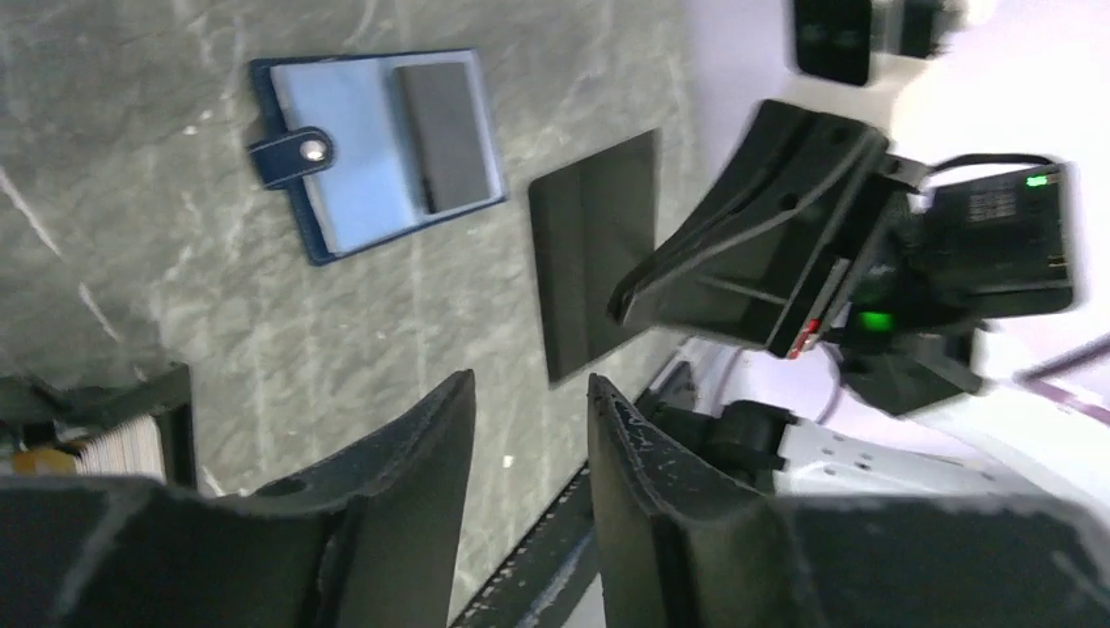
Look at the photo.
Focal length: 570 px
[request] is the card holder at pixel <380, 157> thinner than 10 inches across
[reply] Yes.
